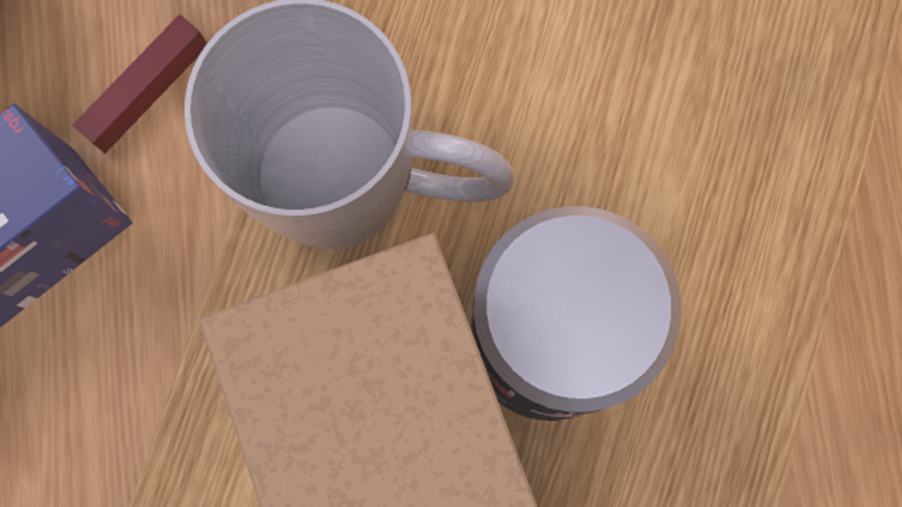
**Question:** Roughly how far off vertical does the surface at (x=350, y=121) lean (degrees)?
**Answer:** approx. 90 degrees

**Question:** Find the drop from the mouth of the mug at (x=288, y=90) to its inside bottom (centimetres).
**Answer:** approx. 9.8 cm

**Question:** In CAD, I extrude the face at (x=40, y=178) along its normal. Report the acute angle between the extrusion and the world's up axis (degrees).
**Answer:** approx. 0 degrees

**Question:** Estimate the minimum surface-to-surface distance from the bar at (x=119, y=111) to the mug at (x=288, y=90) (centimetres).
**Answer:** approx. 4.8 cm

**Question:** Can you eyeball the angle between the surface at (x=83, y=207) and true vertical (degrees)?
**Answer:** approx. 0 degrees

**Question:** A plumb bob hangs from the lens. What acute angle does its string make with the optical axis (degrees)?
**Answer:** approx. 10 degrees

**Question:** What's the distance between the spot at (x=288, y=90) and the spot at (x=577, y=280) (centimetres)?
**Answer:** approx. 17.1 cm

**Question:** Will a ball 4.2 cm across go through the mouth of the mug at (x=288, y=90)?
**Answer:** yes

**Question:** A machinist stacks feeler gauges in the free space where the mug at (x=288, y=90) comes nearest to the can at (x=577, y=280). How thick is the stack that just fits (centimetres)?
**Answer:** approx. 2.3 cm

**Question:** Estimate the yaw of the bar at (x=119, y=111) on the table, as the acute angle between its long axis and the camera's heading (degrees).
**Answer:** approx. 44 degrees

